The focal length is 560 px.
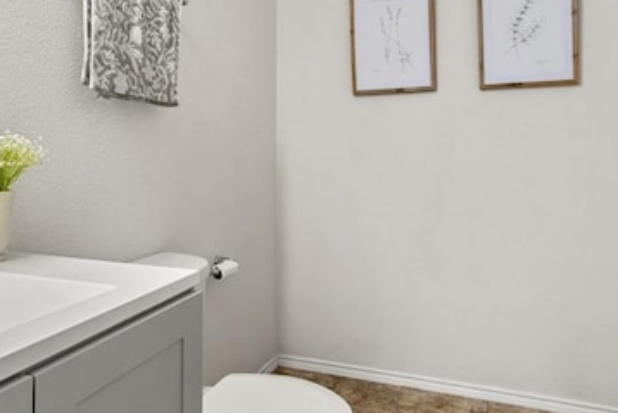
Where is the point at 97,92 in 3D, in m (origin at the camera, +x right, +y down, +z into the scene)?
(-0.55, -0.29, 1.39)

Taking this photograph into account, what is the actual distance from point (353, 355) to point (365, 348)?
69mm

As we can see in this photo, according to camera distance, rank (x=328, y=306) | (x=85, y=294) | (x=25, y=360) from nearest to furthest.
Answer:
1. (x=25, y=360)
2. (x=85, y=294)
3. (x=328, y=306)

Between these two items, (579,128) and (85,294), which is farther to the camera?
(579,128)

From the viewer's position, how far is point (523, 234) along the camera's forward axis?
2432 mm

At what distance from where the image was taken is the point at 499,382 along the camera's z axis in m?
2.52

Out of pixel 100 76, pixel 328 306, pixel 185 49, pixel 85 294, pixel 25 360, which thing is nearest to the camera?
pixel 25 360

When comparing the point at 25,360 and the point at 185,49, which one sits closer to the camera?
the point at 25,360

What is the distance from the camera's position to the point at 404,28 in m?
2.46

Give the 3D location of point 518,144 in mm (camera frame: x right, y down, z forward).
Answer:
(860, -264, 2397)

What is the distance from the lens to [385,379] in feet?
8.72

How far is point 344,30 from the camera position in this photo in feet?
8.41

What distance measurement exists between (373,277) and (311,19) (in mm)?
1234

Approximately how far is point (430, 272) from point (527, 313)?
0.41m

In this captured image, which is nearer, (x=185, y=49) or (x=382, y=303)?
(x=185, y=49)

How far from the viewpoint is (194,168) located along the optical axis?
199 centimetres

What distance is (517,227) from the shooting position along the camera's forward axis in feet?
8.00

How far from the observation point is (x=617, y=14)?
2236 millimetres

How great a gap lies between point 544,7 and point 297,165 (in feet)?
4.05

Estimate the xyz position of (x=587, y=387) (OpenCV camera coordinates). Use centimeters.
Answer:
(110, 71, 242)

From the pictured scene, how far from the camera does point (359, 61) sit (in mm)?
2531

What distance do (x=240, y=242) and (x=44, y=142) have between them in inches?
45.2

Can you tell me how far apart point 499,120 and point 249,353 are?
145cm
